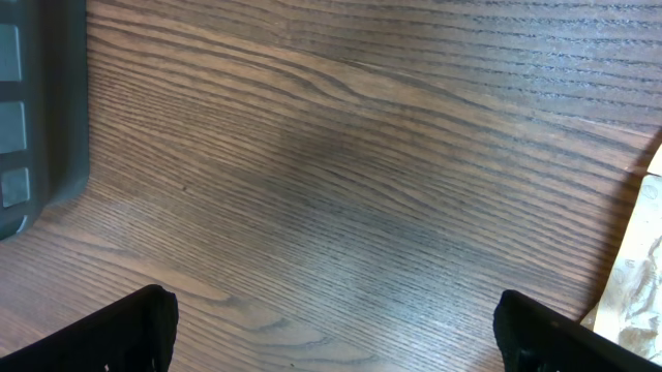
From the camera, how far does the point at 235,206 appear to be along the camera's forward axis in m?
0.208

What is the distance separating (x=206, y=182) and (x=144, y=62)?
80mm

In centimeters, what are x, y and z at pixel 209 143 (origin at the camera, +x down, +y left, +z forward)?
(-2.6, 7.3, 20.1)

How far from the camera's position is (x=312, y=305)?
0.695 ft

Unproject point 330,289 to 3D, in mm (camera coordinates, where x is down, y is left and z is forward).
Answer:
(63, 1, 205)

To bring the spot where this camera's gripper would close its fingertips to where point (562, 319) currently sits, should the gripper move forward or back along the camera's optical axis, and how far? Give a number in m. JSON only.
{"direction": "back", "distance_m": 0.022}

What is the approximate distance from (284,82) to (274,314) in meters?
0.148

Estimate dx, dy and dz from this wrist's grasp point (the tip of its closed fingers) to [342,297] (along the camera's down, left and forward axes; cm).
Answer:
(3.3, -0.7, 10.9)

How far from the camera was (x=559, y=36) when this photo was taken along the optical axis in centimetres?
13.9

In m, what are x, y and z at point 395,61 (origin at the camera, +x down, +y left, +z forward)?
(-0.060, -0.030, 0.160)

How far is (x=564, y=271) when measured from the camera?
163 mm

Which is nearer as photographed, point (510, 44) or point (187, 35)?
point (510, 44)

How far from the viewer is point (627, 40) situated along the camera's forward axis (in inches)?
5.23

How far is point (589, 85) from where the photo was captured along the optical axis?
0.140m

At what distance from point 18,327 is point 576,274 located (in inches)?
18.00

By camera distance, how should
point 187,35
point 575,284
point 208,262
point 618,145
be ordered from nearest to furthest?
point 618,145 < point 575,284 < point 187,35 < point 208,262

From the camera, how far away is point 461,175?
0.165 metres

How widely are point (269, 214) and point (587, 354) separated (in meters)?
0.165

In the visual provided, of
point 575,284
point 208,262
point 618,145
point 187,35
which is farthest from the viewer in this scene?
point 208,262

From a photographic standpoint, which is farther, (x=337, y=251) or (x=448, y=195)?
(x=337, y=251)

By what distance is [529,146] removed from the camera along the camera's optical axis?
0.153m

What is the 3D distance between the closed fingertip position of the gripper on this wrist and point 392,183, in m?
0.094

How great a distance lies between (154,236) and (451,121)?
0.207 metres

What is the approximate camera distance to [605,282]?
15.9cm

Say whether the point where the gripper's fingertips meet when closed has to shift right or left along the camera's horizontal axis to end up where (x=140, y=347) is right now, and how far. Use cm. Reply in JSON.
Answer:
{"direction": "left", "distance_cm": 4.7}

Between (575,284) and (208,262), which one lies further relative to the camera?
(208,262)

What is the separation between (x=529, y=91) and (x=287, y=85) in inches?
4.55
